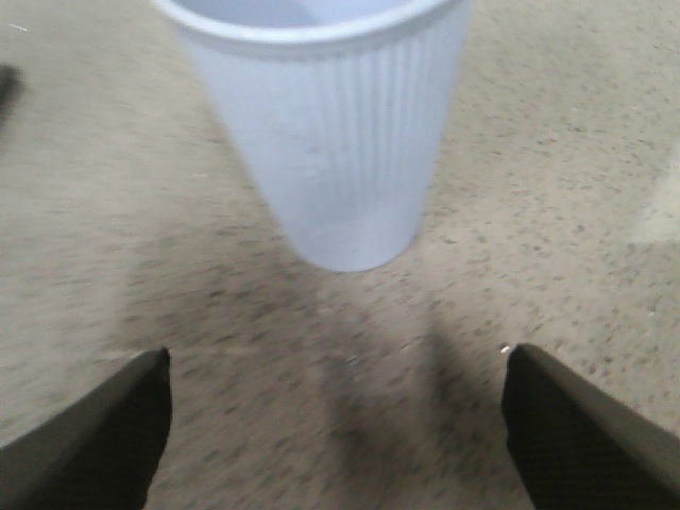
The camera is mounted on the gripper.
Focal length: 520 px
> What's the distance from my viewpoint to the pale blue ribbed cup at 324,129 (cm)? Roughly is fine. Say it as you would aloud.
Thirteen centimetres
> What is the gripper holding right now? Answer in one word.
Nothing
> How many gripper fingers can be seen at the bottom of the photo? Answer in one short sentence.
There are two gripper fingers.
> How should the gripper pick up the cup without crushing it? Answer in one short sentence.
Close the fingers gently around its sides and lift it slowly.
